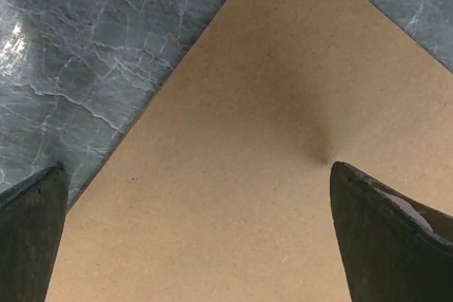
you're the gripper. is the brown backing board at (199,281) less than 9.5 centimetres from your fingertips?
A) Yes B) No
A)
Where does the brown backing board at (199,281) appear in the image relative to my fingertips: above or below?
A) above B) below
B)
